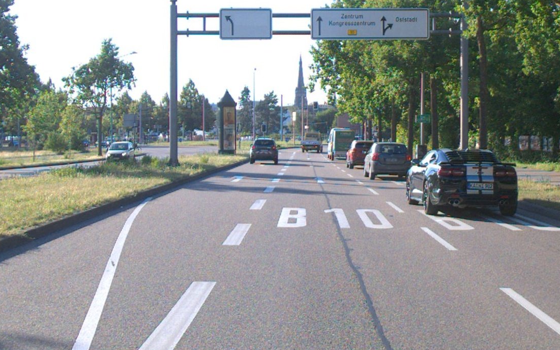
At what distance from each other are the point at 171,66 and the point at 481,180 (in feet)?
70.0

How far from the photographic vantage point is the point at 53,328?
668cm

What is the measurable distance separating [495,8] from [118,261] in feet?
62.7

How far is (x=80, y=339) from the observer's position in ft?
20.9

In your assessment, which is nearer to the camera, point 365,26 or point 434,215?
point 434,215

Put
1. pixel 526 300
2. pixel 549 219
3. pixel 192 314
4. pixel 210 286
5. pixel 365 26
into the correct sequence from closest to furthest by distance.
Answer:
pixel 192 314
pixel 526 300
pixel 210 286
pixel 549 219
pixel 365 26

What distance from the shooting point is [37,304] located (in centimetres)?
759

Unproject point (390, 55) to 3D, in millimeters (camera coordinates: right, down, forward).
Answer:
(5414, -5594, 39854)

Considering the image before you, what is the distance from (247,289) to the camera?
8365 millimetres

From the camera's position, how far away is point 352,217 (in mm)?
15697

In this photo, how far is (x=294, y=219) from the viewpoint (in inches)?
606

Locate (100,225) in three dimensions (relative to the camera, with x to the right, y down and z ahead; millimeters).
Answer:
(-3036, 810, 14142)

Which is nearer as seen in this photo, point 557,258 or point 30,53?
point 557,258

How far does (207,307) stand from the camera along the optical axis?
7528 mm

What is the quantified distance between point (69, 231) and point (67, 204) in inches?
88.9

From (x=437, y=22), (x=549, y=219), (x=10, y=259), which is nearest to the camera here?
(x=10, y=259)

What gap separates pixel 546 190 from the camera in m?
21.8

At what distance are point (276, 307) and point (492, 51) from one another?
31.3 meters

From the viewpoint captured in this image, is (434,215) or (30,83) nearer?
(434,215)

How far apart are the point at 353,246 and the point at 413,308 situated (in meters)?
3.98

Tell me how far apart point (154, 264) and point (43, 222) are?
3701 mm

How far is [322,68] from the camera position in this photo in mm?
58254

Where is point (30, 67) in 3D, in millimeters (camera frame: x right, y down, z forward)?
(-15515, -6368, 51793)
